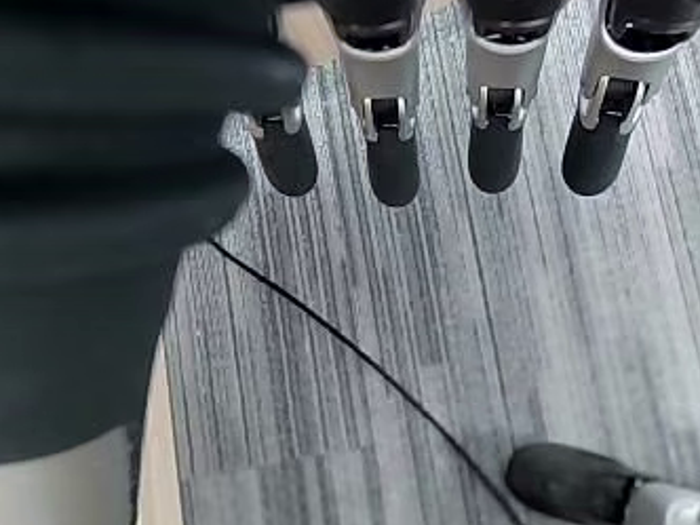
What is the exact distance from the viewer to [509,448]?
23.20 inches

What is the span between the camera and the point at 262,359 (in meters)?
0.655

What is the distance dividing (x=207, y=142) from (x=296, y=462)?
593 mm

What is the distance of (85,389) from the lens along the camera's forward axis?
0.068 meters

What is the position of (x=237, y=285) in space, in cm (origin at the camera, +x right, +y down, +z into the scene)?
(-11.6, 2.4, 67.9)

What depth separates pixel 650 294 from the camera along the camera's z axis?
0.598 m

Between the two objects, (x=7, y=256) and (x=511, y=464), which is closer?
(x=7, y=256)

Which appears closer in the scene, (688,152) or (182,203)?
(182,203)

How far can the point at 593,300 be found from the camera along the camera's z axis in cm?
60.6

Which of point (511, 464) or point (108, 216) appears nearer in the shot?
point (108, 216)

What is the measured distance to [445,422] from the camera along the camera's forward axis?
60.5 cm

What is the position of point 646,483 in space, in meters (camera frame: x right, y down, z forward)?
(0.244, 0.182, 0.529)

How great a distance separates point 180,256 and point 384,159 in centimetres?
12.1

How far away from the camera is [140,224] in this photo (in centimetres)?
6.1

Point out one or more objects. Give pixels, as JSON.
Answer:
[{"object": "carpet", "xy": [671, 323]}]

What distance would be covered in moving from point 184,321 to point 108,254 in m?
0.642

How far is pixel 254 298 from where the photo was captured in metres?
0.672

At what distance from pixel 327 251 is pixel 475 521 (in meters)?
0.294
